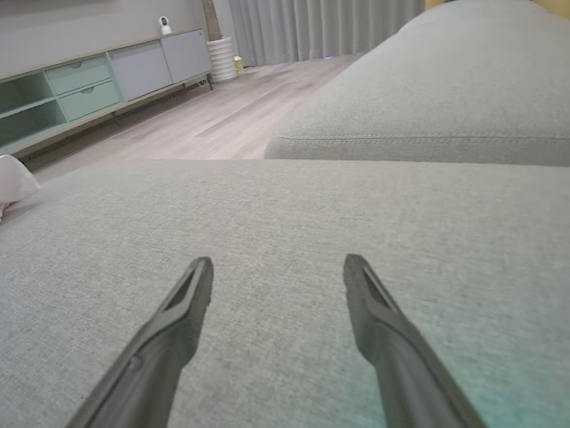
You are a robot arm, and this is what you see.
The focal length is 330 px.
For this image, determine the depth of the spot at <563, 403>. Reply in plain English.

Somewhere near 8.4 cm.

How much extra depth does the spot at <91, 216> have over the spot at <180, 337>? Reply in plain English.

Depth difference is 18.0 cm.

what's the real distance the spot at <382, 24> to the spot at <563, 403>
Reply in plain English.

About 369.4 cm.

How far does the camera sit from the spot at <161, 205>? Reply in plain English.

About 24.9 cm.

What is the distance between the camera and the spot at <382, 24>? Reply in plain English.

Approximately 318.9 cm.

